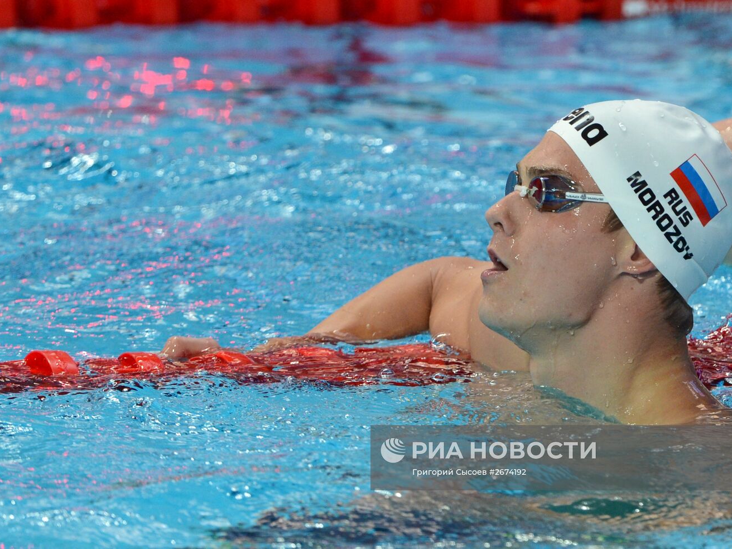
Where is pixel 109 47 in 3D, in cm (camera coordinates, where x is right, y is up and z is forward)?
(-251, 223, 1918)

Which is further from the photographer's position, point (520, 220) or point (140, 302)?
point (140, 302)

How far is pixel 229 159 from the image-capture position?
11.7 m

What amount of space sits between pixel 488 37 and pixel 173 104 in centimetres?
717

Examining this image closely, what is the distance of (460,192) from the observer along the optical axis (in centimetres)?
1073

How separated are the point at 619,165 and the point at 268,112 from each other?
31.4 ft

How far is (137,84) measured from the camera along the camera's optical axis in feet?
52.9

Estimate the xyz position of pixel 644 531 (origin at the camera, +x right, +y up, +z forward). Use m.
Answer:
(0.57, -0.53, 4.01)

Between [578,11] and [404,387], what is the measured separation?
1774 centimetres

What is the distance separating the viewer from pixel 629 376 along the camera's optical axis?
4850 millimetres

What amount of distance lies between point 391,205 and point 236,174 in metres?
1.25

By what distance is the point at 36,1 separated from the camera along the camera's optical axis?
67.8 ft

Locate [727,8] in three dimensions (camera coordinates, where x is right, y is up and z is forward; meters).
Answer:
(4.44, 3.27, 23.99)

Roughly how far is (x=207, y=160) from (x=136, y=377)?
637 centimetres

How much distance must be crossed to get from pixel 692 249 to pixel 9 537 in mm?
1819

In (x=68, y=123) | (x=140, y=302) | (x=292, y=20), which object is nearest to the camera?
(x=140, y=302)

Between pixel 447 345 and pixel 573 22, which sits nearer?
pixel 447 345

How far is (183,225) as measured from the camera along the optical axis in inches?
378

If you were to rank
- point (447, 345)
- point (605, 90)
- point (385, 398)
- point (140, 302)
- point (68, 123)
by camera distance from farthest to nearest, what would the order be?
point (605, 90) > point (68, 123) > point (140, 302) > point (447, 345) > point (385, 398)

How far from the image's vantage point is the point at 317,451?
4.69m

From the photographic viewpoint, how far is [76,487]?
436cm

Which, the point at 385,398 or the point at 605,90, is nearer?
the point at 385,398

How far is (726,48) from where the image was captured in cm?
2018
